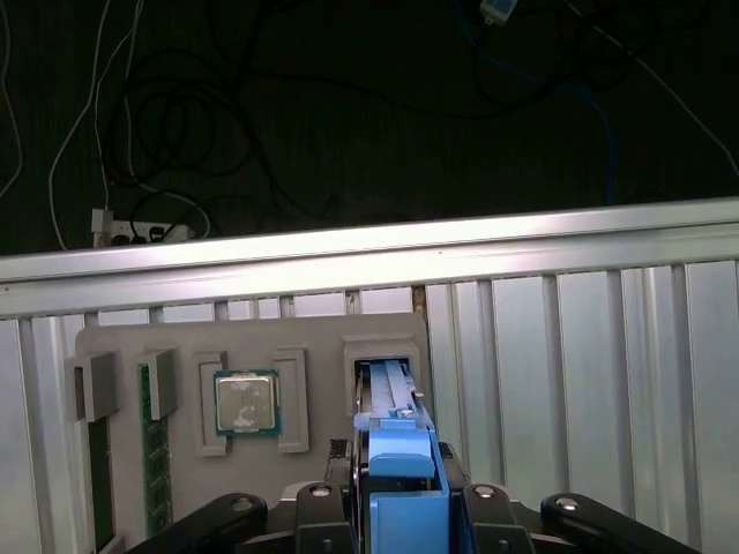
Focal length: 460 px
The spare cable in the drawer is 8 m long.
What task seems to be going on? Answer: Picking or placing computer parts
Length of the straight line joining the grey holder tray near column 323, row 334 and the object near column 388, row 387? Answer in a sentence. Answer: Measured point to point, the grey holder tray near column 323, row 334 and the object near column 388, row 387 are 9.0 cm apart.
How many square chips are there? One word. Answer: One
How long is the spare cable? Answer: The spare cable is 8 m long.
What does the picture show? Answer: A robot gripper with a blue part between its jaws is over a grey holder that carries a square processor chip and green circuit boards, on a ribbed metal surface with cables on the dark floor beyond.
